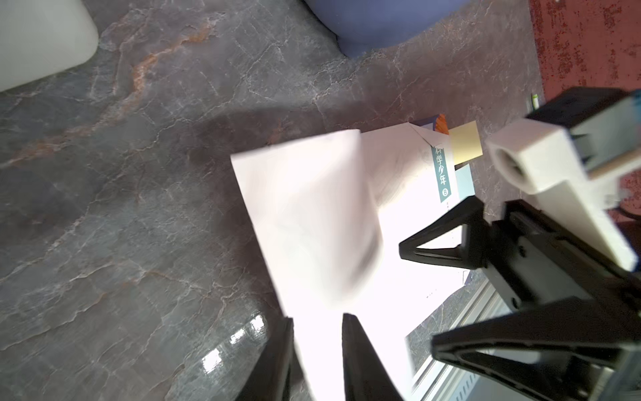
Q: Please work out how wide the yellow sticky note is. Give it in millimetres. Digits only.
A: 45
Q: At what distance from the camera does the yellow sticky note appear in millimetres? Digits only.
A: 351
